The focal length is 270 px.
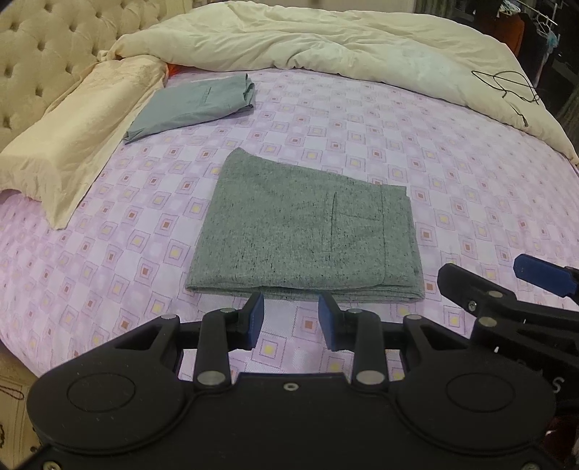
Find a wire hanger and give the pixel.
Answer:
(507,87)

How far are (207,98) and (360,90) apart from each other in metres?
0.35

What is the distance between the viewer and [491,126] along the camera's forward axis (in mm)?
492

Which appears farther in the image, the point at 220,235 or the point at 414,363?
the point at 220,235

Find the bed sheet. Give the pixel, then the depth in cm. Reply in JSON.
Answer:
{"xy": [470, 174], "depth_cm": 38.4}

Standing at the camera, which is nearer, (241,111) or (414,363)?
(414,363)

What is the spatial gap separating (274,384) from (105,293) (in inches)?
11.93

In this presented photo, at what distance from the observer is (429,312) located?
0.26 meters

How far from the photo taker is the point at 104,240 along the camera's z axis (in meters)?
0.31

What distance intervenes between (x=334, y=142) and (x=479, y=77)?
0.64m

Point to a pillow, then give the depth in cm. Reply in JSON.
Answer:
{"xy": [72, 145], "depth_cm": 39.0}

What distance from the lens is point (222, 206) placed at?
336 millimetres

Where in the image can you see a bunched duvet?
(326, 40)

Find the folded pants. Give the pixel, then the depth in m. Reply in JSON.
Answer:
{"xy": [304, 235], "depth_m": 0.303}

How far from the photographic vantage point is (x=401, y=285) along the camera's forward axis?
0.915 ft

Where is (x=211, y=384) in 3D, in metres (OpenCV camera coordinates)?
(-0.020, 0.035, 0.060)

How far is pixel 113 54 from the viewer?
61.9 centimetres

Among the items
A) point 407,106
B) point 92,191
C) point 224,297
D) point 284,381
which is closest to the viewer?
point 284,381

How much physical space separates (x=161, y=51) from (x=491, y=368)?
944 mm

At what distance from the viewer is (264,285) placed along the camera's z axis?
0.876ft

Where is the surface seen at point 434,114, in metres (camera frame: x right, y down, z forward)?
(0.322, -0.298, 0.497)

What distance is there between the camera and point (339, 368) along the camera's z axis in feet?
0.77
